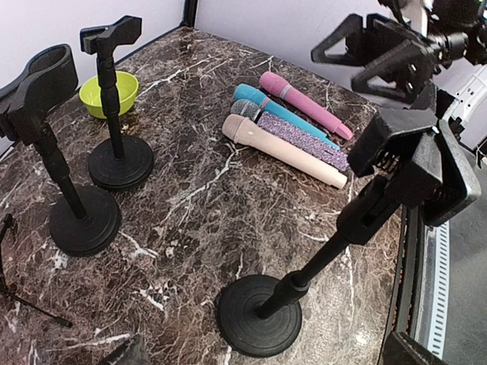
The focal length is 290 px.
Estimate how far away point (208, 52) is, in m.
0.67
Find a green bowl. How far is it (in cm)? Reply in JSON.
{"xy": [127, 81], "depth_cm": 48.2}
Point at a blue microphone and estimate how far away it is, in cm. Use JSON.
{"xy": [245, 92], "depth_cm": 53.7}
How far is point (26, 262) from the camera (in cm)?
30.0
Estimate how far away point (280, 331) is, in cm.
33.0
